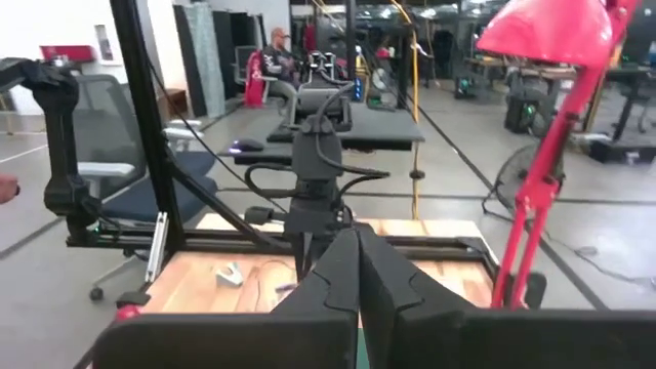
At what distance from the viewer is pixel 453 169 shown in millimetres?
3724

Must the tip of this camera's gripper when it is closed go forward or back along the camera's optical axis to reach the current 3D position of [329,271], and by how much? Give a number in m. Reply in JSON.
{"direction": "back", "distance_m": 0.035}

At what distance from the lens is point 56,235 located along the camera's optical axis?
244.0 cm

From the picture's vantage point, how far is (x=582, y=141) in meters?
3.990

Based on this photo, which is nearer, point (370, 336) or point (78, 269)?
point (370, 336)

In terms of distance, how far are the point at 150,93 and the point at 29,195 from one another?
338.5 cm

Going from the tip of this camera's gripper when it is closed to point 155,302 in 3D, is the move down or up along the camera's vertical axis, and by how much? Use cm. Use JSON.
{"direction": "down", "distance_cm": 21.3}

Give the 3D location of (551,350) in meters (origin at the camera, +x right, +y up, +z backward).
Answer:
(0.025, -0.018, -0.035)

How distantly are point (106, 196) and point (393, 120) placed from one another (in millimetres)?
1406

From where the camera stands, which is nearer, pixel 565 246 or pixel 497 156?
pixel 565 246

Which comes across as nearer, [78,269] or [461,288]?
[461,288]

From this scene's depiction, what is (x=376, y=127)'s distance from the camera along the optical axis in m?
1.331

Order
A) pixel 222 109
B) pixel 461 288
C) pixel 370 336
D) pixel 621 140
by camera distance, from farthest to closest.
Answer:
pixel 222 109 → pixel 621 140 → pixel 461 288 → pixel 370 336

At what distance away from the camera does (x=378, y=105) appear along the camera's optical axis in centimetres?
173.9

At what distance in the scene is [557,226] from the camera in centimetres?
261.6

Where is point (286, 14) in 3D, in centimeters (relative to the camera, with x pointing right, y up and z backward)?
(-62.6, 279.5, -536.1)

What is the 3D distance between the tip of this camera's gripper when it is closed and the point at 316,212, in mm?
327

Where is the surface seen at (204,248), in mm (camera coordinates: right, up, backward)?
(-294, -151, -807)

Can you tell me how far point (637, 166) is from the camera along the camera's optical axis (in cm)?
375.1

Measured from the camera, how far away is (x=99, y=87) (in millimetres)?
1766

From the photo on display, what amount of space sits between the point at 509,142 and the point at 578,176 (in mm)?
1240

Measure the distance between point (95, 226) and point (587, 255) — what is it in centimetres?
281.1

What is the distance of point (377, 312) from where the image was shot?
0.078 metres

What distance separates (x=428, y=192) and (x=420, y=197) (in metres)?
0.164

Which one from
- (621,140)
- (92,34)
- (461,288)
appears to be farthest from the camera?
(92,34)

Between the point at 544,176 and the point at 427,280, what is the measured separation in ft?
1.380

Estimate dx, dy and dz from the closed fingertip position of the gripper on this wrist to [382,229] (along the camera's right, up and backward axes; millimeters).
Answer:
(145, -96, -783)
